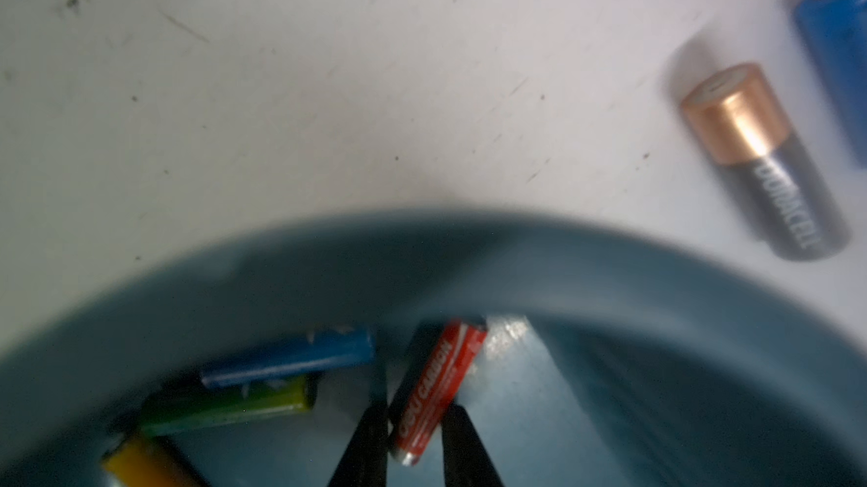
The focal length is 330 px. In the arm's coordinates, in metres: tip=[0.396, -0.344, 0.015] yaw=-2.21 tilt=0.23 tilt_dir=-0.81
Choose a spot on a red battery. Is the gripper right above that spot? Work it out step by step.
Red battery: pixel (433, 388)
Where the gripper would land: (419, 422)
Gap right in the picture: about 0.003 m
Gap up in the picture: about 0.014 m
Picture right, in the arm's axes = (cos(yaw), sin(yaw)) = (cos(-2.21), sin(-2.21)) = (-0.597, -0.803)
Picture up, in the arm's axes = (-sin(yaw), cos(yaw)) = (0.803, -0.597)
Move = gap right * picture right + gap up * picture up = 0.003 * (-0.597, -0.803) + 0.014 * (0.803, -0.597) = (0.009, -0.011) m
Target = tip + move = (0.396, -0.344) + (0.009, -0.011) = (0.405, -0.355) m
Length of the move = sqrt(0.009^2 + (-0.011)^2) = 0.014 m
Lined up (within 0.02 m)? 0.014 < 0.02, so yes
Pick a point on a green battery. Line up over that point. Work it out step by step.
Green battery: pixel (227, 406)
Where the gripper would land: (419, 422)
Gap right in the picture: about -0.050 m
Gap up in the picture: about 0.012 m
Picture right, in the arm's axes = (cos(yaw), sin(yaw)) = (cos(-2.21), sin(-2.21)) = (-0.597, -0.803)
Picture up, in the arm's axes = (-sin(yaw), cos(yaw)) = (0.803, -0.597)
Move = gap right * picture right + gap up * picture up = -0.050 * (-0.597, -0.803) + 0.012 * (0.803, -0.597) = (0.039, 0.033) m
Target = tip + move = (0.396, -0.344) + (0.039, 0.033) = (0.435, -0.311) m
Length of the move = sqrt(0.039^2 + 0.033^2) = 0.051 m
Lined up before the move (within 0.02 m)? 0.051 >= 0.02, so no
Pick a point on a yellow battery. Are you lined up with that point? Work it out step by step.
Yellow battery: pixel (166, 485)
Where the gripper would land: (419, 422)
Gap right in the picture: about -0.071 m
Gap up in the picture: about -0.013 m
Picture right, in the arm's axes = (cos(yaw), sin(yaw)) = (cos(-2.21), sin(-2.21)) = (-0.597, -0.803)
Picture up, in the arm's axes = (-sin(yaw), cos(yaw)) = (0.803, -0.597)
Move = gap right * picture right + gap up * picture up = -0.071 * (-0.597, -0.803) + (-0.013) * (0.803, -0.597) = (0.032, 0.065) m
Target = tip + move = (0.396, -0.344) + (0.032, 0.065) = (0.428, -0.279) m
Length of the move = sqrt(0.032^2 + 0.065^2) = 0.072 m
Lined up (within 0.02 m)? 0.072 >= 0.02, so no
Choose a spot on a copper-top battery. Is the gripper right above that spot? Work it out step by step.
Copper-top battery: pixel (762, 159)
Where the gripper would land: (419, 422)
Gap right in the picture: about 0.077 m
Gap up in the picture: about 0.069 m
Picture right, in the arm's axes = (cos(yaw), sin(yaw)) = (cos(-2.21), sin(-2.21)) = (-0.597, -0.803)
Picture up, in the arm's axes = (-sin(yaw), cos(yaw)) = (0.803, -0.597)
Move = gap right * picture right + gap up * picture up = 0.077 * (-0.597, -0.803) + 0.069 * (0.803, -0.597) = (0.009, -0.103) m
Target = tip + move = (0.396, -0.344) + (0.009, -0.103) = (0.405, -0.447) m
Length of the move = sqrt(0.009^2 + (-0.103)^2) = 0.103 m
Lined up (within 0.02 m)? 0.103 >= 0.02, so no
